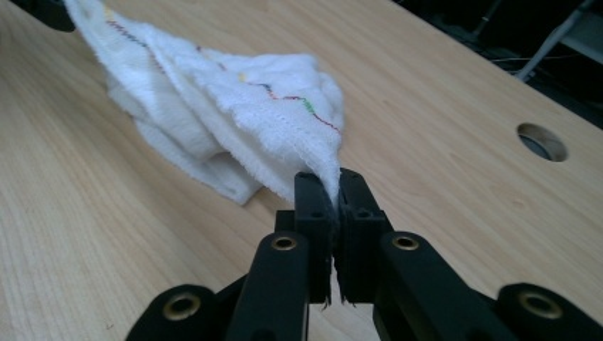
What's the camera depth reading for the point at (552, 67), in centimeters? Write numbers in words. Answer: one hundred sixty-seven centimetres
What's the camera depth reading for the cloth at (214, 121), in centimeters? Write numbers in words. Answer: sixteen centimetres
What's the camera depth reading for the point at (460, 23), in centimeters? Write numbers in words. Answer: one hundred eighty-nine centimetres
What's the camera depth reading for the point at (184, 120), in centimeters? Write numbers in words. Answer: seventeen centimetres
